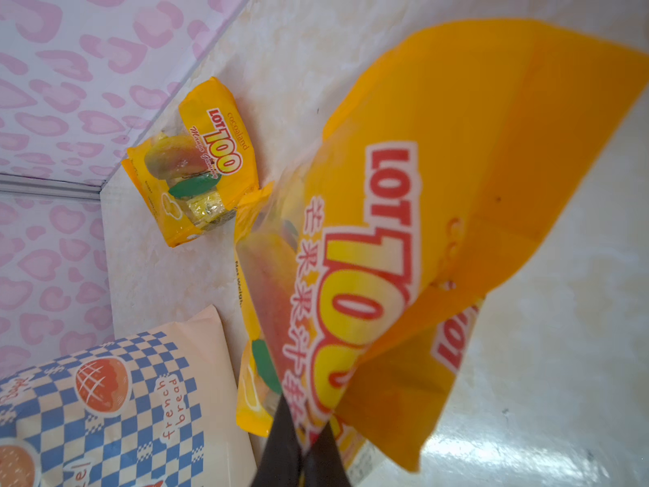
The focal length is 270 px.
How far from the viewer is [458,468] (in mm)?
206

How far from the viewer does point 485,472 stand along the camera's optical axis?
19.7cm

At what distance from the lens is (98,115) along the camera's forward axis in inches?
18.22

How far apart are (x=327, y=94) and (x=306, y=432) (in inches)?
10.33

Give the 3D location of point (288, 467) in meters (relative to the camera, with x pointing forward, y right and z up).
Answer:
(0.060, -0.008, -0.047)

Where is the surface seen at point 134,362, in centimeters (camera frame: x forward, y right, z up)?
(23.6, -17.7, -10.4)

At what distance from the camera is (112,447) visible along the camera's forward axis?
0.633ft

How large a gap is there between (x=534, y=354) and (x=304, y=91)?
27.5 cm

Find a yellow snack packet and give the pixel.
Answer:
(437, 190)

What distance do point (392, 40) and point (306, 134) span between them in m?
0.100

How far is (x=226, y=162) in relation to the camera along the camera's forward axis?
0.292 metres

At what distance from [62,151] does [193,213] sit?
1.607 ft

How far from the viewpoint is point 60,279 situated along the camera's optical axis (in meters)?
0.609

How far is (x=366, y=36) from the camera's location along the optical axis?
0.240m

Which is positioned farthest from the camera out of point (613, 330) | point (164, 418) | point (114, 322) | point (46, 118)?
point (114, 322)

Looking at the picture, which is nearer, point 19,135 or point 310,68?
point 310,68

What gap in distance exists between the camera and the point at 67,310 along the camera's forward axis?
60.9cm

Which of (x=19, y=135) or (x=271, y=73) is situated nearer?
(x=271, y=73)
